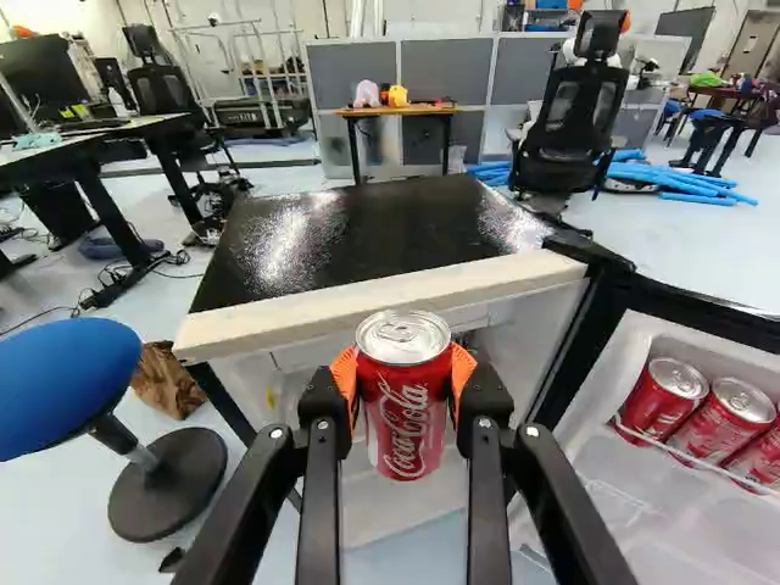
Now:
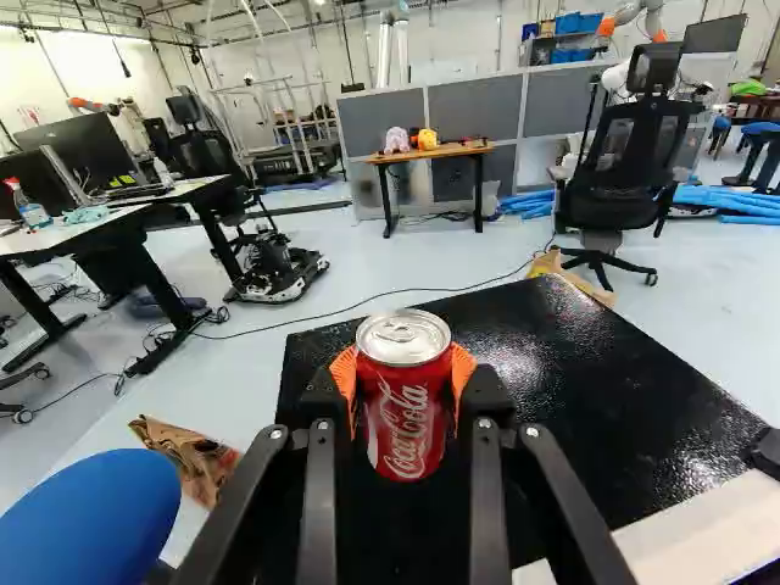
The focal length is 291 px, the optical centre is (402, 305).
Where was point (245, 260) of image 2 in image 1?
[206, 204]
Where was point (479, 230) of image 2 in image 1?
hidden
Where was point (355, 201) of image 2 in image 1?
[324, 159]
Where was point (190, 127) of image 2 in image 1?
[148, 60]
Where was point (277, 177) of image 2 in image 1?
[242, 130]
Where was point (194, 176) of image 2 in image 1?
[151, 113]
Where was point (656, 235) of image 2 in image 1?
[593, 199]
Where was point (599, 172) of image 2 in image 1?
[547, 133]
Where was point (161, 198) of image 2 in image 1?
[116, 129]
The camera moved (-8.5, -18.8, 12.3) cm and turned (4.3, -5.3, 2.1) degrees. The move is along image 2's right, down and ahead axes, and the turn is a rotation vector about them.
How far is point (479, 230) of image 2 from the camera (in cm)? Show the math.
In image 1: hidden, so can't triangulate
Depth ≈ 270.6 cm
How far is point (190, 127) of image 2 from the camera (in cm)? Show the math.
In image 1: (148, 60)
Lens distortion: too large to triangulate
Depth ≈ 211.1 cm
